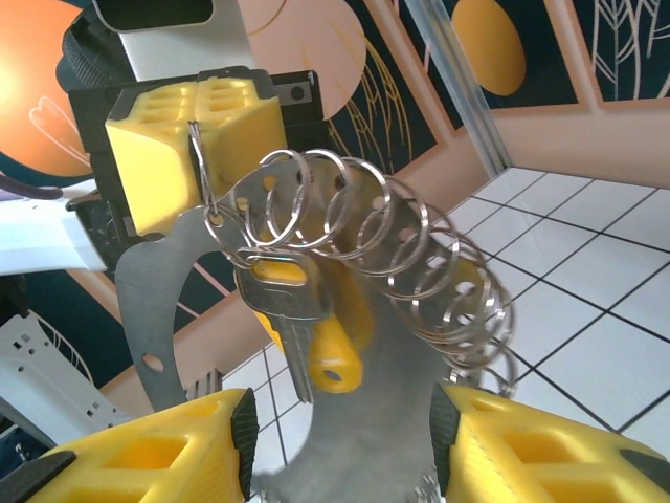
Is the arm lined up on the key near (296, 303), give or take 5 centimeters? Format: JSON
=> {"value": true}
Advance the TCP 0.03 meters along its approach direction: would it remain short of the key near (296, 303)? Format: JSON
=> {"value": false}
